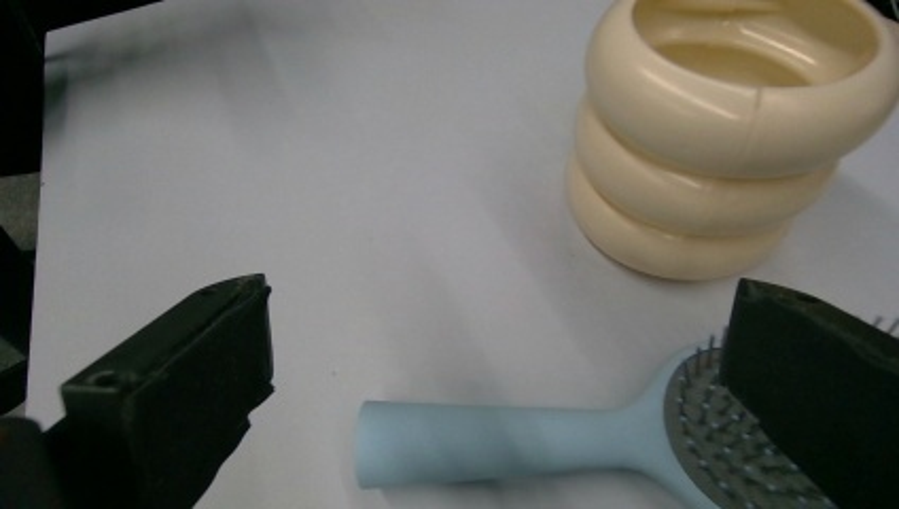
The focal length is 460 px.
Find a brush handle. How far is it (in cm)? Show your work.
Location: (429, 444)
Opposite edges: (357, 444), (639, 444)
Size in the image = 639 - 357 = 282 px
True size ≈ 10.2 cm
Distance = focal length * true size / size in the image = 460 * 10.2 / 282 = 16.6 cm
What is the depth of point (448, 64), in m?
0.33
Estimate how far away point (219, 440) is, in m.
0.07
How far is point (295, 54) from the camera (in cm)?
35.4
